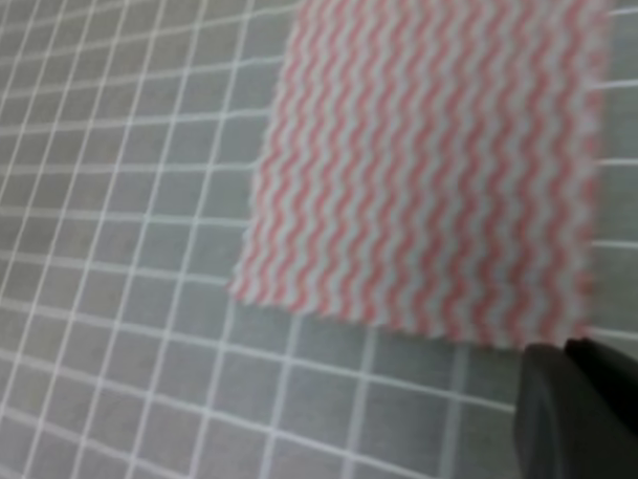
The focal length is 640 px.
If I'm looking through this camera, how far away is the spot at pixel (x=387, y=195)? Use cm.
33.2 cm
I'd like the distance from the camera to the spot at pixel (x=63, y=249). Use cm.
45.5 cm
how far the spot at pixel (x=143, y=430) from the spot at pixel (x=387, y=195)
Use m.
0.196 m
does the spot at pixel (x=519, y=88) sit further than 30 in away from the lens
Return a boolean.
false
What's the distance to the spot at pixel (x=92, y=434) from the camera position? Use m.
0.388 m
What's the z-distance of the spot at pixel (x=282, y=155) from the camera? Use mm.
372 mm
